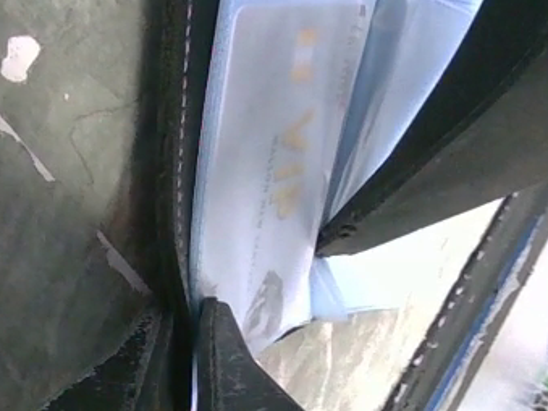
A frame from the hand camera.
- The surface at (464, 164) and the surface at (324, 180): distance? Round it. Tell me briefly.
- About 4cm.
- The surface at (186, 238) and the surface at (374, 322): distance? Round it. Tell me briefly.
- About 14cm.
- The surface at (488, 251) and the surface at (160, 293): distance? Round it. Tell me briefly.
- About 26cm.
